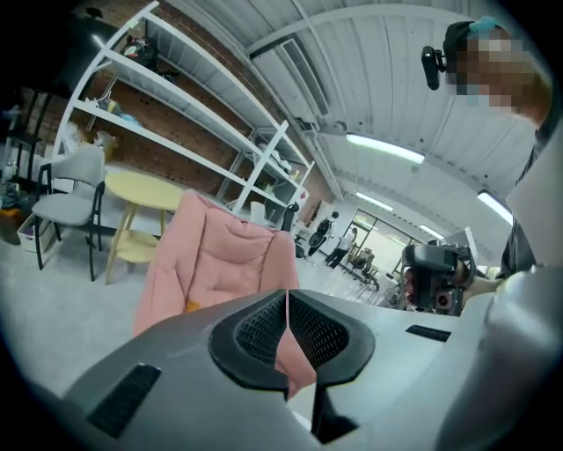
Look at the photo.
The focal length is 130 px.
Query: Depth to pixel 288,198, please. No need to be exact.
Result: About 2.4 m.
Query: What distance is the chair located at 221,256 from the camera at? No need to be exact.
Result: About 0.6 m.
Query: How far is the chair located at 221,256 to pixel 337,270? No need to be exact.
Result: About 4.2 m.
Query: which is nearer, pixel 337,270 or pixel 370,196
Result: Pixel 370,196.
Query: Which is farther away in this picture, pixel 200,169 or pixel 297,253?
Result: Pixel 297,253.
